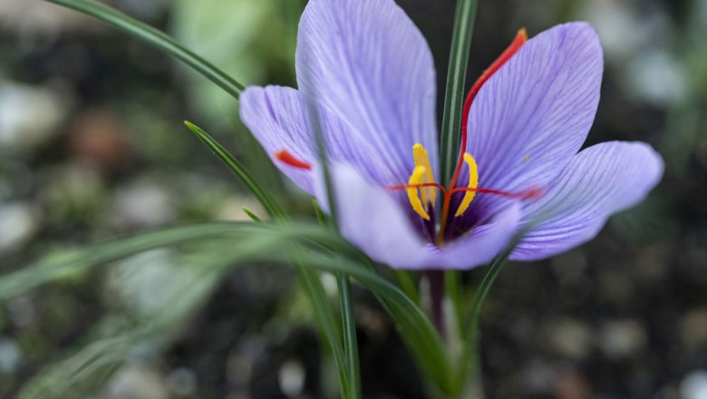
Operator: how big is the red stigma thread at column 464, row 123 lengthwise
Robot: 3.8 centimeters.
